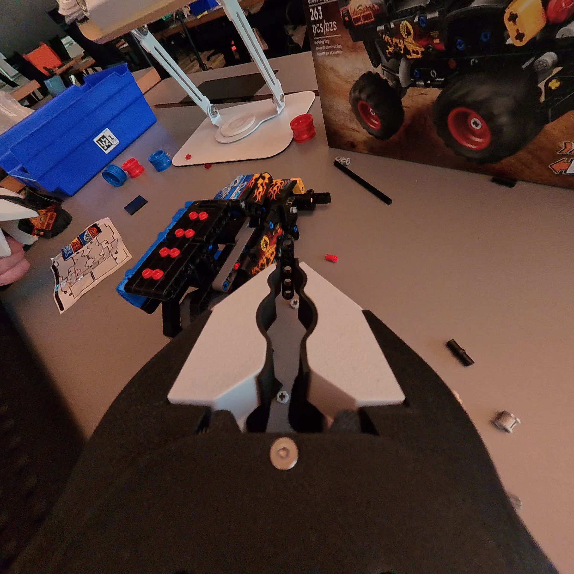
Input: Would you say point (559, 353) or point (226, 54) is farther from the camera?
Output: point (226, 54)
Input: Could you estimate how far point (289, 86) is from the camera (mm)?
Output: 432
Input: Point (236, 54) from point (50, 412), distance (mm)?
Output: 3034
